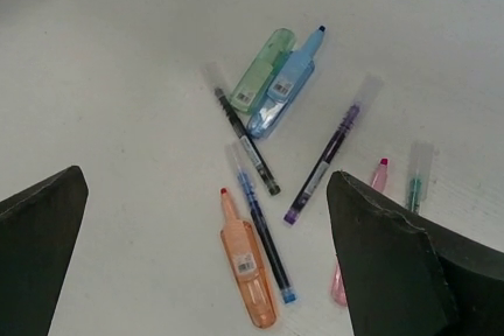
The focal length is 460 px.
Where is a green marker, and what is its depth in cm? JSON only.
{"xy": [272, 57], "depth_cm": 41.2}
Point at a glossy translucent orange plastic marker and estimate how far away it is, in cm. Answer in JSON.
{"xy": [238, 236], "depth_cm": 37.8}
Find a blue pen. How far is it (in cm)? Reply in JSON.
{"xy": [298, 69], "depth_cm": 39.8}
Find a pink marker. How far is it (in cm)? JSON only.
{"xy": [380, 174], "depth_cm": 35.7}
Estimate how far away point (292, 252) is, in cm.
37.2
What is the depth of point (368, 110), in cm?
38.1
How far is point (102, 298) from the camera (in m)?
0.419
